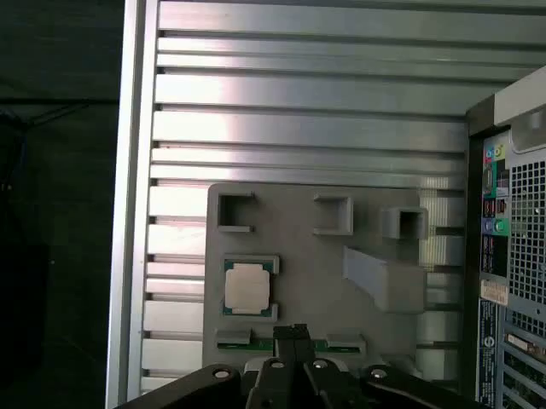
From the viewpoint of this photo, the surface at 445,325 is 0.349 m away.
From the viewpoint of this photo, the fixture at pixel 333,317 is 0.343 m away.
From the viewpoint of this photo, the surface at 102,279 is 1.191 m away.
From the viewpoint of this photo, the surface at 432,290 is 0.350 m away.
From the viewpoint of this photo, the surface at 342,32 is 0.358 m away.
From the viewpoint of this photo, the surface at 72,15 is 1.227 m away.
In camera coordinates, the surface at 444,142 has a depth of 0.355 m.
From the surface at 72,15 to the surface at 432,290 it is 1.485 m.
